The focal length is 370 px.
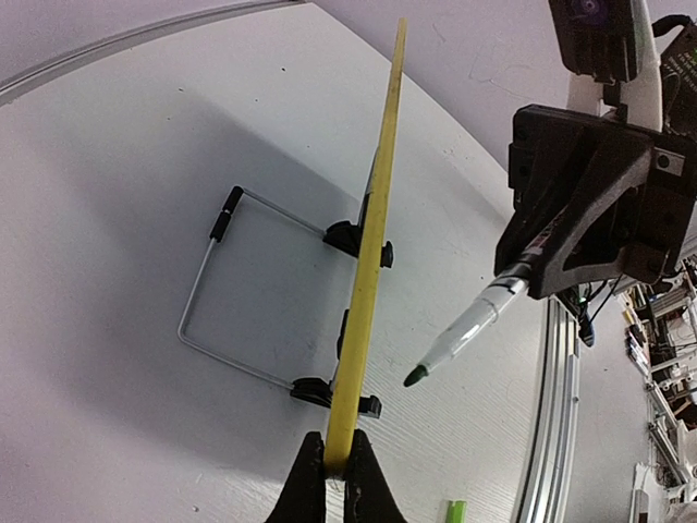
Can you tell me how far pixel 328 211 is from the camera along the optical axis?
392 mm

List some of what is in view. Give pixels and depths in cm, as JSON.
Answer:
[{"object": "green-tipped marker", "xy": [471, 328], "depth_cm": 10.1}]

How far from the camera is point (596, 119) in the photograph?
0.457 ft

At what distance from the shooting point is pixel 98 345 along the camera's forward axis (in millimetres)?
217

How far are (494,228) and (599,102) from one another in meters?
0.450

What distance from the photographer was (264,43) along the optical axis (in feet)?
1.624

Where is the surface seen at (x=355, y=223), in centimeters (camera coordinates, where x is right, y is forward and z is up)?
(1.8, 40.2, 3.4)

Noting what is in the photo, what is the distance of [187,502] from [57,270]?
0.625 feet

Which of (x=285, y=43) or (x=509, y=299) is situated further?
(x=285, y=43)

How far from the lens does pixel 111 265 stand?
24.7 cm

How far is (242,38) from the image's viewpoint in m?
0.473

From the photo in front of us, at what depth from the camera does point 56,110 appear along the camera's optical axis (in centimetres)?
27.2

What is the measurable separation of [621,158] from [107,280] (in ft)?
1.043

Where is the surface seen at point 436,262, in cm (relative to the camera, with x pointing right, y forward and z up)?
(12.0, 44.8, -0.9)

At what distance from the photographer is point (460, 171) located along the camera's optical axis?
60.1 cm

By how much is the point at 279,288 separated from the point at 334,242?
8.1cm

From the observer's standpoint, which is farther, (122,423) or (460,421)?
(460,421)

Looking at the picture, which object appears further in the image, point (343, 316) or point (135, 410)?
point (343, 316)
